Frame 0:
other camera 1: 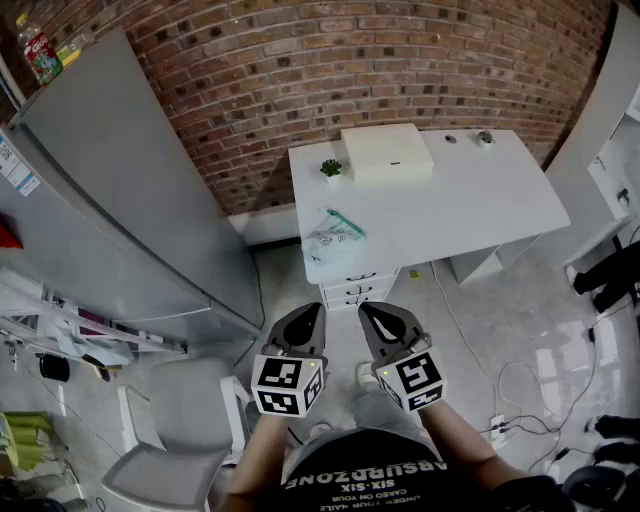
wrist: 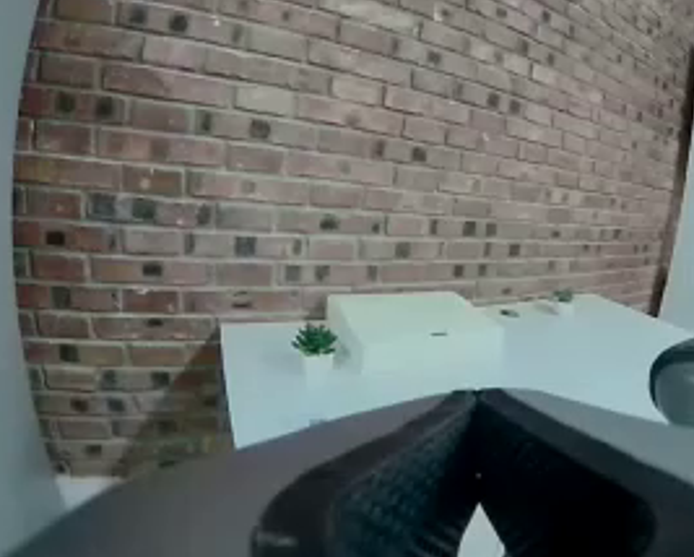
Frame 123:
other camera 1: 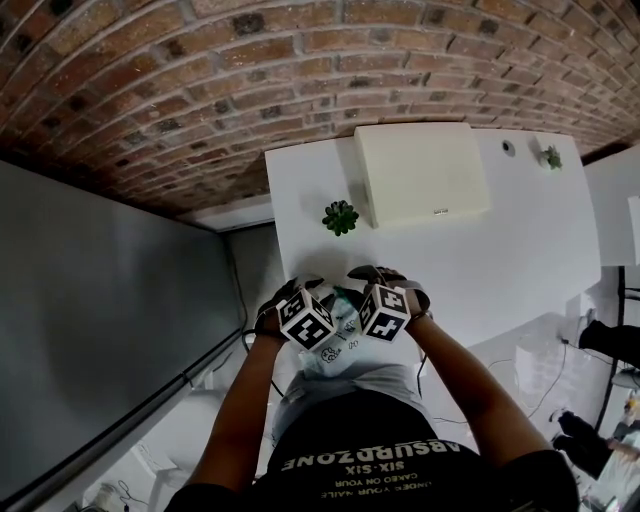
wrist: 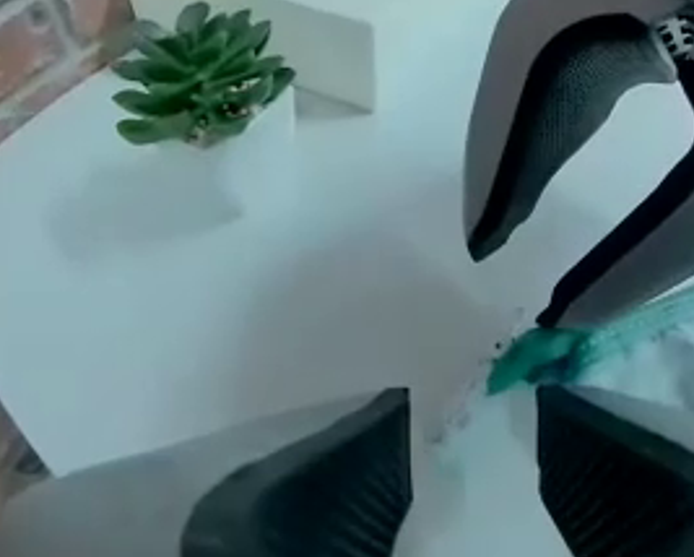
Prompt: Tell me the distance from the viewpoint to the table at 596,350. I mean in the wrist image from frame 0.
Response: 32.4 inches

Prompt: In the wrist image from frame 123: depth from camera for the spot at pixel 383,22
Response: 7.1 inches

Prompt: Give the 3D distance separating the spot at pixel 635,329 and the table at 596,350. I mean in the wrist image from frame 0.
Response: 10.0 inches

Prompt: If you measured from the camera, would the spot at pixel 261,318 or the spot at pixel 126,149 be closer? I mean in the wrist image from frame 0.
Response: the spot at pixel 126,149

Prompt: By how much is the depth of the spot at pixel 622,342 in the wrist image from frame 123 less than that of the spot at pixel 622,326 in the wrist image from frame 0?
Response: 33.3 inches

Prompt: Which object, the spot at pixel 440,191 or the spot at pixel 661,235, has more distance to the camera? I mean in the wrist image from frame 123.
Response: the spot at pixel 440,191

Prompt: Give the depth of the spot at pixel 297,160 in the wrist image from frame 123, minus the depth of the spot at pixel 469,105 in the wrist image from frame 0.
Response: -27.3 inches

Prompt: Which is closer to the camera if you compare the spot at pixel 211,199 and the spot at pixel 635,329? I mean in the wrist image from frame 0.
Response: the spot at pixel 211,199

